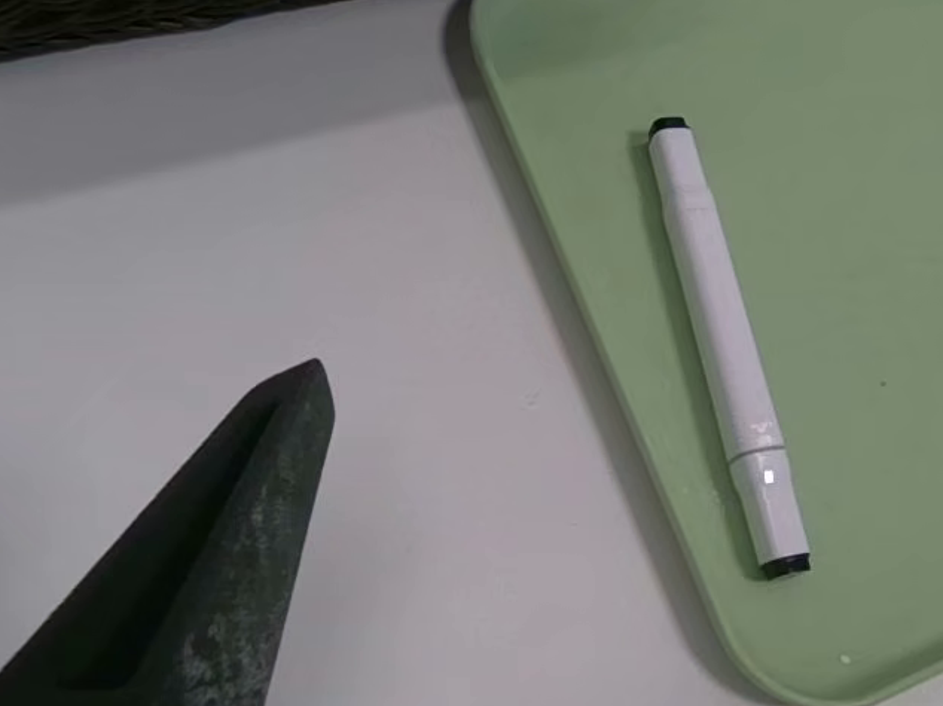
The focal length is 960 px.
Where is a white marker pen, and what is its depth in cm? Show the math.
Position in the image: (714, 300)
Endpoints: (666, 118), (788, 573)
Size in the image = √((788 − 666)² + (573 − 118)²) = 471 px
Physical size ≈ 15.1 cm
Depth = focal length × physical size / size in the image = 960 × 15.1 / 471 = 30.8 cm
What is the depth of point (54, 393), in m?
0.264
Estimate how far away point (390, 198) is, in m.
0.304
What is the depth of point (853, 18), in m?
0.363
